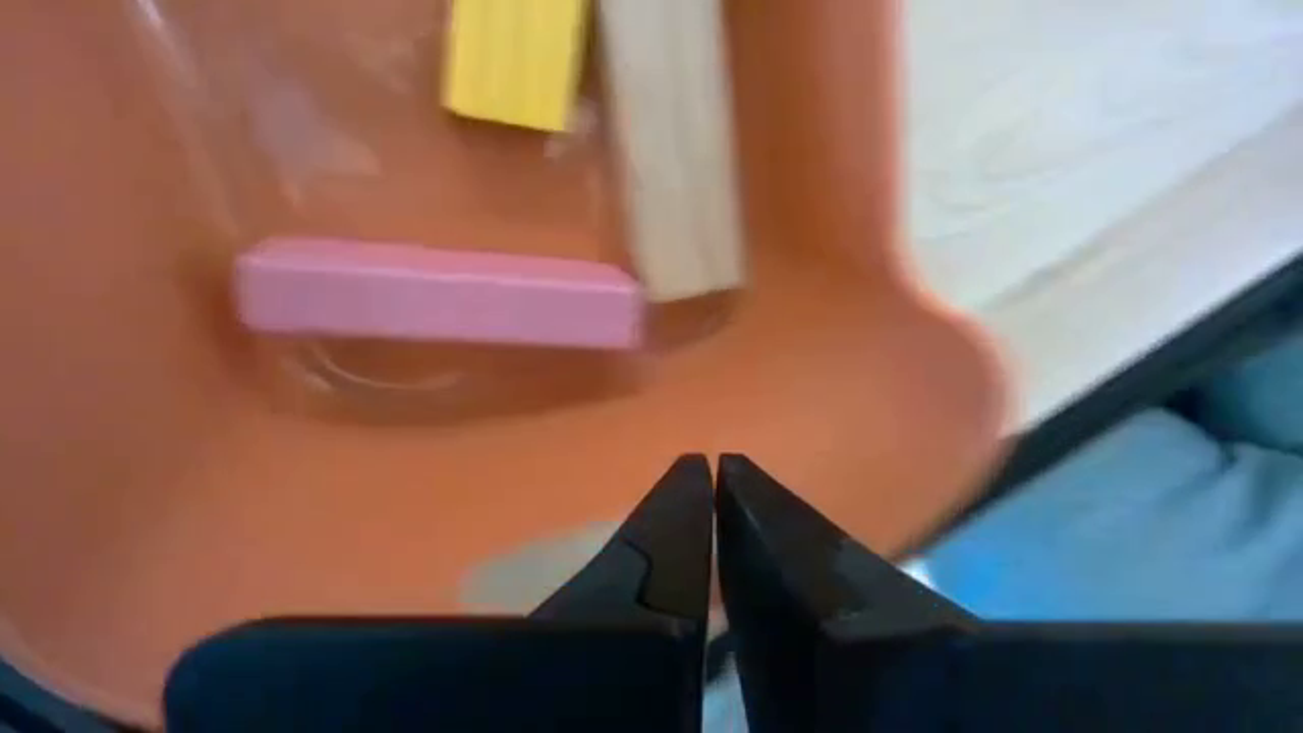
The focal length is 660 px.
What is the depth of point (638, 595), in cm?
6.1
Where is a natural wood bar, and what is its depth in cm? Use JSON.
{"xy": [672, 151], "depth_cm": 15.8}
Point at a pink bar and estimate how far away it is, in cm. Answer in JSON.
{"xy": [434, 300], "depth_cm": 15.2}
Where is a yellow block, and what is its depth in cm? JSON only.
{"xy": [518, 60], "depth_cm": 14.2}
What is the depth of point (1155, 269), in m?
0.211
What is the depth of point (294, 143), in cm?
14.9
